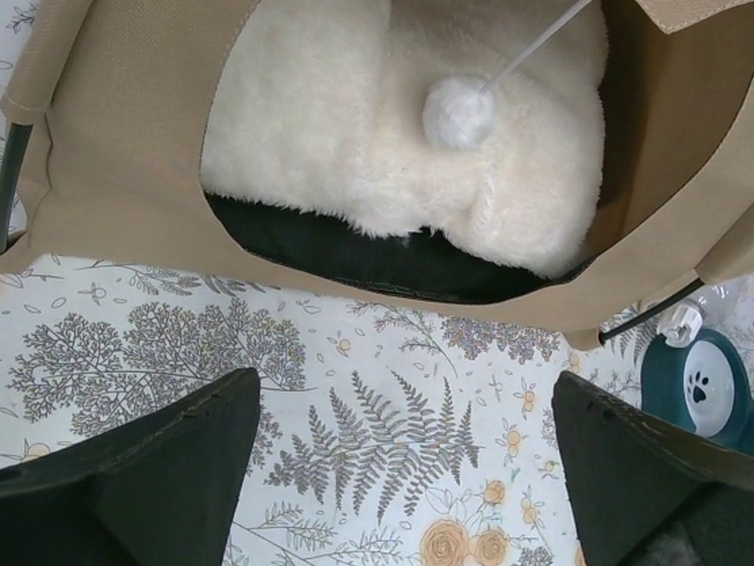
The teal pet feeder lands on which side, left or right, if the image is flipped side-to-side?
left
To set a cup at the far right of the pair in the image, next to which object should it go, the dangling pom-pom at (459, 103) or the teal pet feeder?
the teal pet feeder
Leaving out the nearer of the teal pet feeder and the dangling pom-pom to the camera, is the dangling pom-pom the one left?
no
Taking image rows numbered from the top, is the row of the dangling pom-pom minus the row of the teal pet feeder positive or negative?
negative
Using a heat-style depth colormap where near is light and far is dark, would the teal pet feeder or the dangling pom-pom be the darker patch? Answer the teal pet feeder or the dangling pom-pom.
the teal pet feeder
